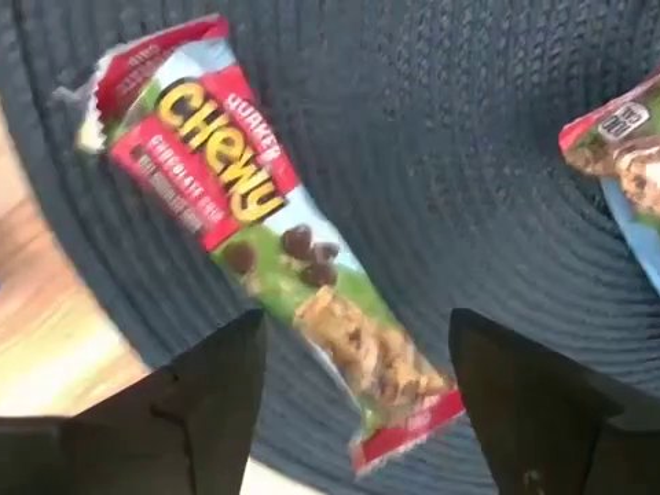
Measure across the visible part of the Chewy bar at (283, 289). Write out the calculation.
Real span ≈ 11.8 cm
Edges: (128, 43), (389, 457)
Apparent span = sqrt((389 - 128)^2 + (457 - 43)^2) = 489 px
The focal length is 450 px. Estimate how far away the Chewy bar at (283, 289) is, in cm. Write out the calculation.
Distance = focal length * real span / apparent span = 450 * 11.8 / 489 = 10.9 cm
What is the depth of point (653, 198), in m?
0.118
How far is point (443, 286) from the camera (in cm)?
13.6
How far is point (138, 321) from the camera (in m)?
0.124
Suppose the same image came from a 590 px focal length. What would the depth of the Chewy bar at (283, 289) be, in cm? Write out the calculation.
Distance = focal length * real span / apparent span = 590 * 11.8 / 489 = 14.2 cm
